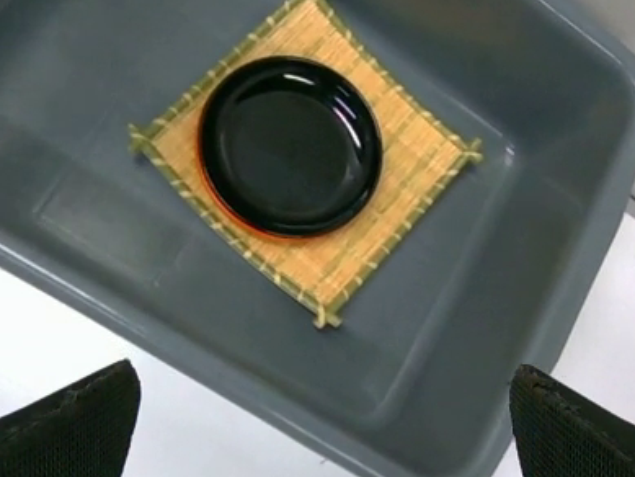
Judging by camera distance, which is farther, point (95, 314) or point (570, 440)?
point (95, 314)

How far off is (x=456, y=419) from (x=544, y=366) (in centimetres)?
7.3

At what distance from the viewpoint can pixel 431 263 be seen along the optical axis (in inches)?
22.31

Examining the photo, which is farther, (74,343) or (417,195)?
(417,195)

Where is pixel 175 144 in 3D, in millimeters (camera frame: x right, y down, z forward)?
(-113, -74, 525)

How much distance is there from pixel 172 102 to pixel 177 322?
18.1 centimetres

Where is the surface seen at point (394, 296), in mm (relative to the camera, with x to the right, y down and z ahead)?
(67, 51, 553)

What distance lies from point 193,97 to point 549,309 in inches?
12.80

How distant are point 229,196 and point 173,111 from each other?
0.085m

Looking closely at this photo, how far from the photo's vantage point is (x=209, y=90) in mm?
544

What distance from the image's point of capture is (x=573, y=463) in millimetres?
101

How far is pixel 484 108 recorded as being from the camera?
0.592 metres

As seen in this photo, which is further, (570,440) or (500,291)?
(500,291)

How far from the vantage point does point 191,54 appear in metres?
0.551

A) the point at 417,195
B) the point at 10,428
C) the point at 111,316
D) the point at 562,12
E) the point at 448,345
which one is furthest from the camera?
the point at 417,195

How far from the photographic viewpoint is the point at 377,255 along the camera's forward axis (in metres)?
0.550

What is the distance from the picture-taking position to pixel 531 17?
1.602 ft

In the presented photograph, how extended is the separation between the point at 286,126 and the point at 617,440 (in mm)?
470

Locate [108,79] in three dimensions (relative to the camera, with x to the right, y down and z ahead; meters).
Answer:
(-0.167, -0.126, 0.531)

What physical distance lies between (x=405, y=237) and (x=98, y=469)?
0.459 m

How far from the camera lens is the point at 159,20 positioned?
550 millimetres

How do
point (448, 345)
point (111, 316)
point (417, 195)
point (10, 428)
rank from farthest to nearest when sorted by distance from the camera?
point (417, 195), point (448, 345), point (111, 316), point (10, 428)

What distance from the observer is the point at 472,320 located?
512mm
